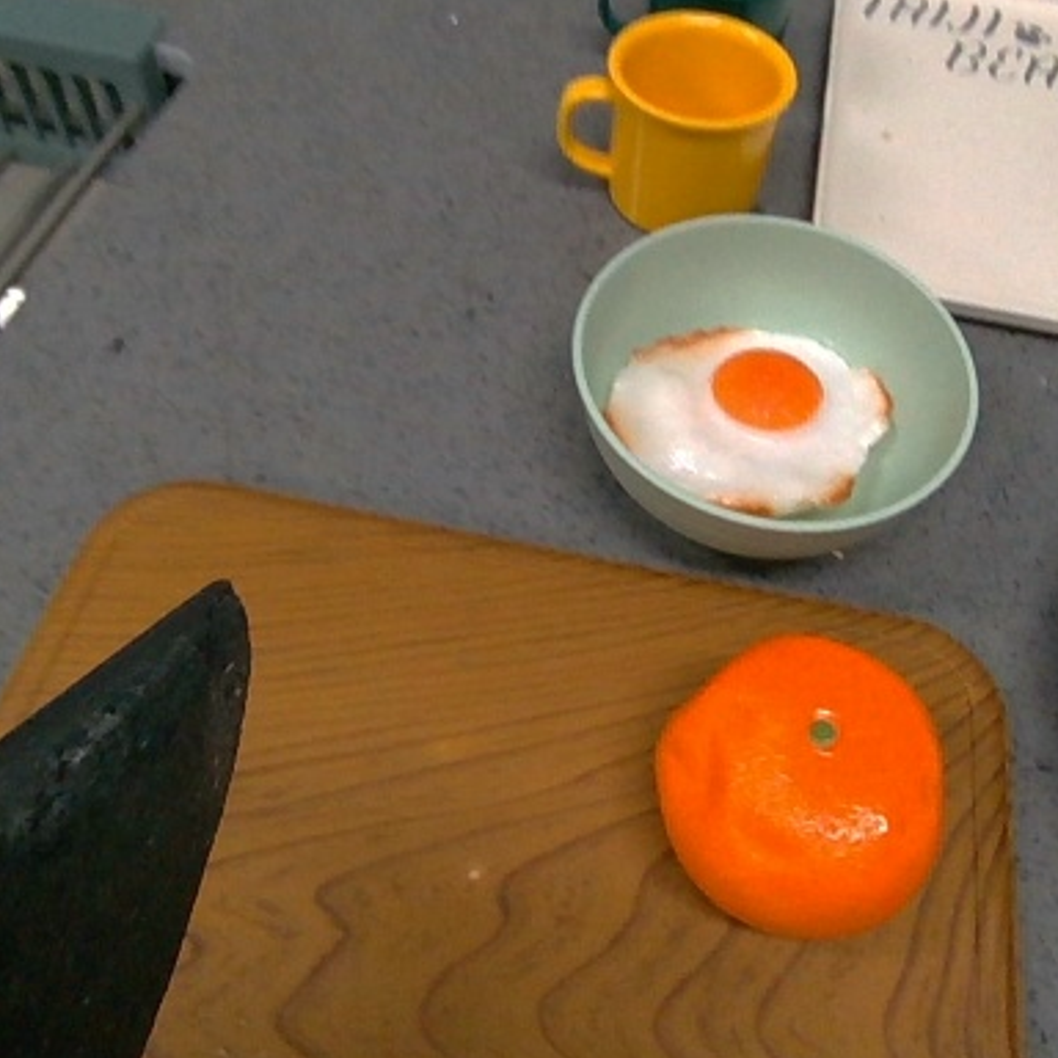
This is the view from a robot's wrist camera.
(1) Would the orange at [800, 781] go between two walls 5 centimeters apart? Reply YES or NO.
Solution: NO
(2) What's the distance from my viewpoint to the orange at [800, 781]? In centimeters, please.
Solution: 26.6 centimeters
